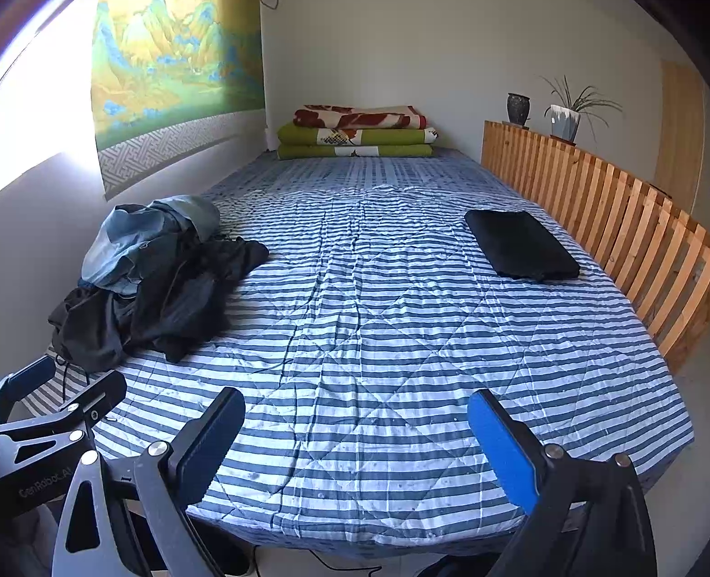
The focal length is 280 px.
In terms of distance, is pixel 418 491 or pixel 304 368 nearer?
pixel 418 491

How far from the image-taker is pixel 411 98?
1.63m

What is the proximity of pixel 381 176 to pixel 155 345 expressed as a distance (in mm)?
1020

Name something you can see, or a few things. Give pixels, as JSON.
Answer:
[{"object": "slatted wooden rail", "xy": [626, 223]}]

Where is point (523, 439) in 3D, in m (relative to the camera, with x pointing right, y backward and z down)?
(0.056, -0.071, 0.048)

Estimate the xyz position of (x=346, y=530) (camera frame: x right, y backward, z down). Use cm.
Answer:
(-0.7, -18.8, 22.1)

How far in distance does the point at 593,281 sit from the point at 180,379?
839 mm

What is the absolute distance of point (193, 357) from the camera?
366 millimetres

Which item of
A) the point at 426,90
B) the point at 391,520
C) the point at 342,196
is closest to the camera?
the point at 391,520

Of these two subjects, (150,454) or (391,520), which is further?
(391,520)

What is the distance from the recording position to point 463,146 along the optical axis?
1.78 metres

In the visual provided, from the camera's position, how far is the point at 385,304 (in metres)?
0.45

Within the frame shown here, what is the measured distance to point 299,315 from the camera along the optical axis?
432 mm

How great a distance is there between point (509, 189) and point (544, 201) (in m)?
0.21

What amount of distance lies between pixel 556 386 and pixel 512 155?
1.20 m

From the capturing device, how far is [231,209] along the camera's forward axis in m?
0.85

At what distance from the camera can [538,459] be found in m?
0.06

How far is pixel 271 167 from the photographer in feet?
4.63
